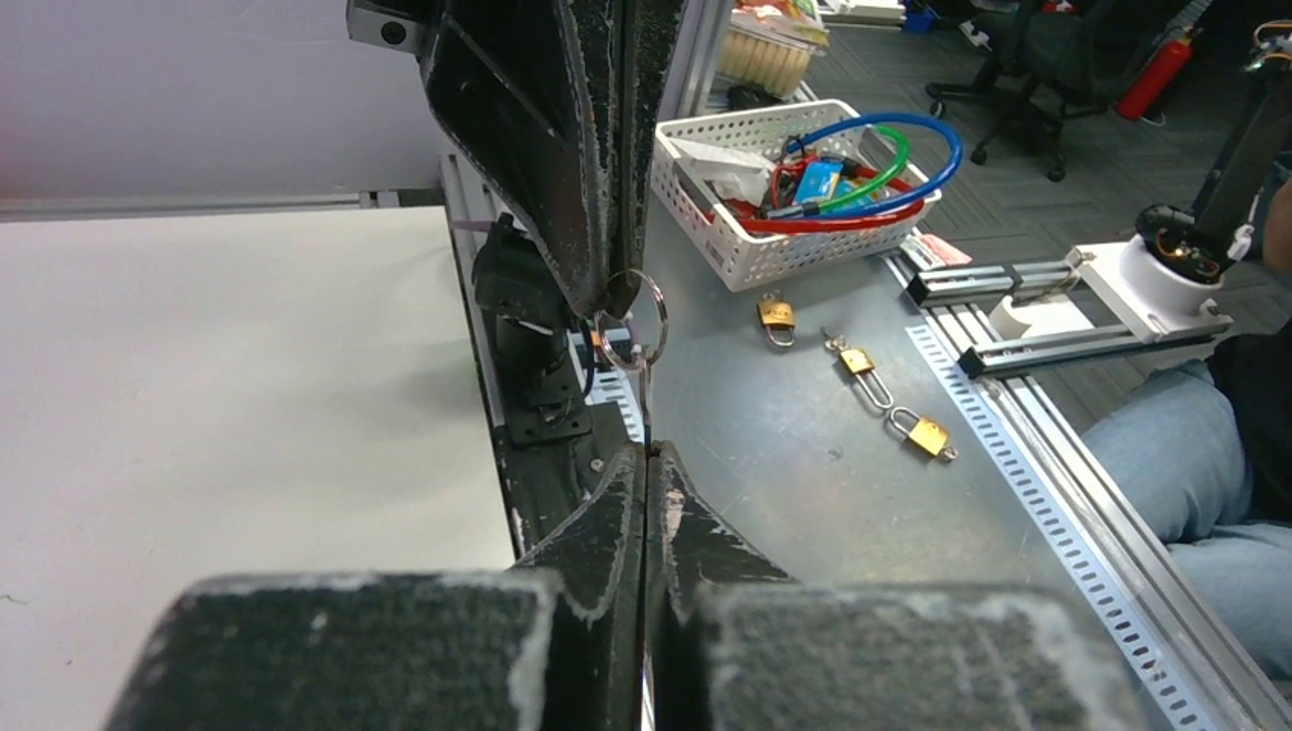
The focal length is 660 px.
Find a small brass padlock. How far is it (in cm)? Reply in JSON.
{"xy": [922, 430], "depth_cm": 64.0}
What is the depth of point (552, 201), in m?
0.150
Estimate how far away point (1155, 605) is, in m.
0.583
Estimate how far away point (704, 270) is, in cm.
73.8
